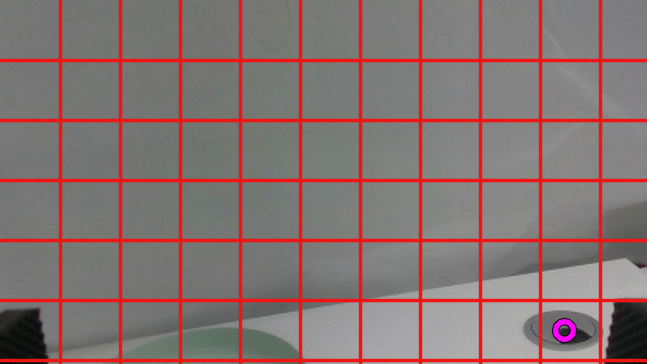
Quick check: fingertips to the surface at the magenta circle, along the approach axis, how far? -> approximately 34.2 cm
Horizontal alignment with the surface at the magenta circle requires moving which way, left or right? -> right
